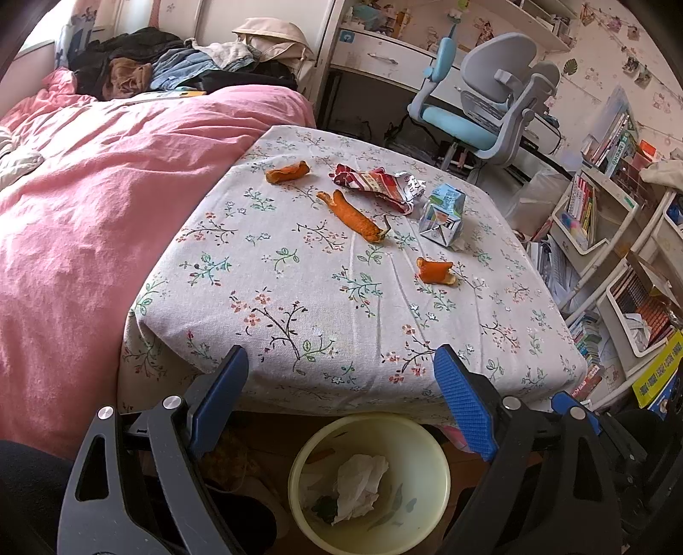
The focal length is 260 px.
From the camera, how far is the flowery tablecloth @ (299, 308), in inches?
around 7.5 in

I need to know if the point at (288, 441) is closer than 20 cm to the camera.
no

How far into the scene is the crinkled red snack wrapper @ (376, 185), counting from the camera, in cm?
around 32.0 cm

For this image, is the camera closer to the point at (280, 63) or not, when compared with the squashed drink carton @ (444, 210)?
no

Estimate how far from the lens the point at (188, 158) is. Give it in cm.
around 26.7 cm

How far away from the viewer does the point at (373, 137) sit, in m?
around 1.430 m

